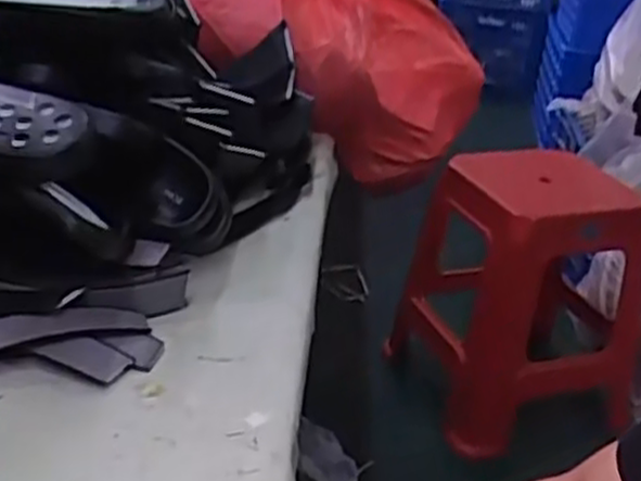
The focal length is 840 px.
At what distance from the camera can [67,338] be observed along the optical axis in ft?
1.889

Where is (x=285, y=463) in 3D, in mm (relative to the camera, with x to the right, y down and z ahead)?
(-21, 136, 517)

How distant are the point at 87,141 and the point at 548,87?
2.414 meters

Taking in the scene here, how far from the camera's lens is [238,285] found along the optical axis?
698 millimetres

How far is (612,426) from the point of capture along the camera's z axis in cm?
161.4

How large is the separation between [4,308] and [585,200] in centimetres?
108.8

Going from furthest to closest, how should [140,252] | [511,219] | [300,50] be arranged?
1. [511,219]
2. [300,50]
3. [140,252]

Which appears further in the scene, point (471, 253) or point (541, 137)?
point (541, 137)

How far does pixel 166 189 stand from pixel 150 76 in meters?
0.101

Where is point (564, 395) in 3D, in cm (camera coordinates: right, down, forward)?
(45.2, 28.7, 158.1)

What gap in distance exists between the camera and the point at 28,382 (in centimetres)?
56.3

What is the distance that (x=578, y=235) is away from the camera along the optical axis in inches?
57.02

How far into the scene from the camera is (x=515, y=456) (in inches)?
62.41

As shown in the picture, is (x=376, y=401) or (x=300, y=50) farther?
(x=376, y=401)

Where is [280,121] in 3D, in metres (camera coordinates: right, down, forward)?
(-0.042, -0.126, 0.890)

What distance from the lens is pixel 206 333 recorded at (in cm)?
63.1

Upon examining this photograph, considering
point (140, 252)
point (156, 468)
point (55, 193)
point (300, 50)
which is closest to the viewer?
point (156, 468)

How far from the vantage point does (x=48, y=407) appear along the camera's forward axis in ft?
1.807

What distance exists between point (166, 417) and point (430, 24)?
2.293 feet

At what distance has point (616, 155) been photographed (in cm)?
174.3

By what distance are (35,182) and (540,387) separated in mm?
1215

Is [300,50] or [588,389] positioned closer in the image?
[300,50]

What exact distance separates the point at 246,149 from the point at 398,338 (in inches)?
46.24
